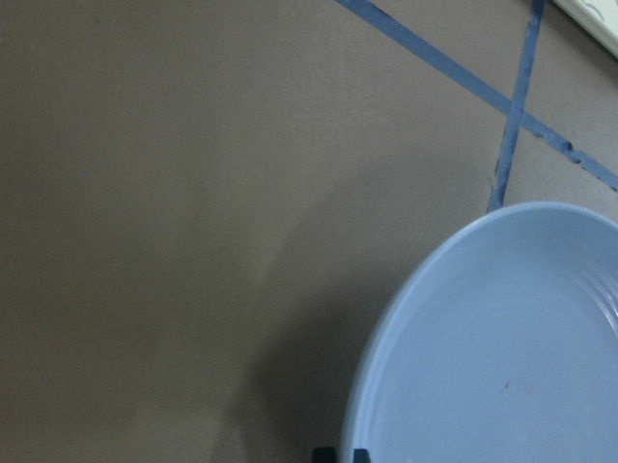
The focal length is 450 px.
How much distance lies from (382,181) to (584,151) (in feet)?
0.503

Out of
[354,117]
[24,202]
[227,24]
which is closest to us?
[24,202]

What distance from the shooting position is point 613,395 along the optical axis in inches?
8.94

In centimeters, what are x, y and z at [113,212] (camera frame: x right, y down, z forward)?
(-6.7, -0.7, 15.5)

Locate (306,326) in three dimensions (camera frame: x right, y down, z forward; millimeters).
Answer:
(-1, 38, 182)

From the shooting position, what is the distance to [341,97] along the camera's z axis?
19.7 centimetres

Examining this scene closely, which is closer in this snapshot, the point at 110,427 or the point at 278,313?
the point at 110,427

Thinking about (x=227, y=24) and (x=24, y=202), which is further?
(x=227, y=24)

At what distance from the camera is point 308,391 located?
0.181 m

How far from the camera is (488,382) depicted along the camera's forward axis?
20.4 cm

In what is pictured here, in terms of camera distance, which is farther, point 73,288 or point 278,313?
point 278,313

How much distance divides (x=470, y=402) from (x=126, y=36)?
20.3 centimetres

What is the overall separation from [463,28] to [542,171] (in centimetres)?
9.1

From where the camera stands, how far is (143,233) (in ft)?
0.520

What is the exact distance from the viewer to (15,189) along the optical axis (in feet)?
0.467

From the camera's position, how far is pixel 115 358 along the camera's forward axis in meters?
0.153

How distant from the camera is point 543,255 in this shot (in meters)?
0.208

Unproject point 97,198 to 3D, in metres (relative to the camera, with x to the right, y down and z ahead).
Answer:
(-0.072, -0.012, 0.153)

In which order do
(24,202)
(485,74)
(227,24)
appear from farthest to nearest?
(485,74) > (227,24) > (24,202)

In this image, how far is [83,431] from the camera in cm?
14.8

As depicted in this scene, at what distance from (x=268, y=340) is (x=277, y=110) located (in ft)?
0.303

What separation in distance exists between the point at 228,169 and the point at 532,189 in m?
0.174

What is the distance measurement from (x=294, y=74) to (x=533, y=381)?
0.180m
